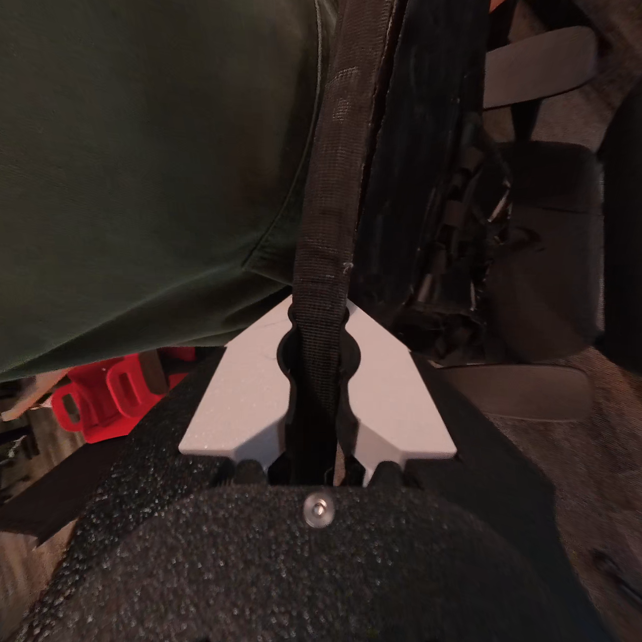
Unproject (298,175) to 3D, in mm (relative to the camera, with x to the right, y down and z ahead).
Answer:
(-14, -89, 164)

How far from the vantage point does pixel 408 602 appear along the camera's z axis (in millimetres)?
40

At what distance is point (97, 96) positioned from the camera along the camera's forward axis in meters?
0.095

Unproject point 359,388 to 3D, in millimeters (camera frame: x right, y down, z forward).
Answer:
(12, 20, 80)

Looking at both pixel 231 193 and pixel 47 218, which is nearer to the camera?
pixel 47 218

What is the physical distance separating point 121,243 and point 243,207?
0.062 m

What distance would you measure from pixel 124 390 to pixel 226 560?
1062 mm

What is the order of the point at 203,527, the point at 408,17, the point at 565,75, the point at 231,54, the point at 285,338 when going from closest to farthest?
the point at 203,527, the point at 285,338, the point at 231,54, the point at 408,17, the point at 565,75

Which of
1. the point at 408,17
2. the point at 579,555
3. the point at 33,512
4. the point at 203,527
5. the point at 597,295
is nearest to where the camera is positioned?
the point at 203,527

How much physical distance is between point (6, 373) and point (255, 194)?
159 millimetres

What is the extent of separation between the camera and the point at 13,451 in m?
2.899

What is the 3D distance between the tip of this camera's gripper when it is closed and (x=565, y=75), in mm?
608

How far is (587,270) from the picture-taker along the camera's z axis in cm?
57.2

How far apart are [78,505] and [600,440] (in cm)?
162.9

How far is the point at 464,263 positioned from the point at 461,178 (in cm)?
15.0

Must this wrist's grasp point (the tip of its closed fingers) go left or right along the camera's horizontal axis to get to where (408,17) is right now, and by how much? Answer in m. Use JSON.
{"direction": "right", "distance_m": 0.054}

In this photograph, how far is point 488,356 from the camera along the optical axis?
24.76 inches

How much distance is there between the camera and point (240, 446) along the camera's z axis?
64 millimetres

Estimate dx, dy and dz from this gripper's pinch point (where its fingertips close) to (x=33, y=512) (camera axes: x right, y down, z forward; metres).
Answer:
(-0.766, 0.524, 0.565)

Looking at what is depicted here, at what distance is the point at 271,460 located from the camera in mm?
74

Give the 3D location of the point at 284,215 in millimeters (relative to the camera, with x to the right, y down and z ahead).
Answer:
(-23, -67, 170)

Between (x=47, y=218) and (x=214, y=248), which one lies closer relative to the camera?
(x=47, y=218)

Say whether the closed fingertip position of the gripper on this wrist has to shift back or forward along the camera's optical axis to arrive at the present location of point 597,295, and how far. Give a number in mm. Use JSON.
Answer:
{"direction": "forward", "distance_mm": 416}

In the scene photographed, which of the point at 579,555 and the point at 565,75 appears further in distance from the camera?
the point at 579,555

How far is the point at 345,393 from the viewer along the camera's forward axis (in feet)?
0.256

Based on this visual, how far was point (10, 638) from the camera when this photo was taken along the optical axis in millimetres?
3057
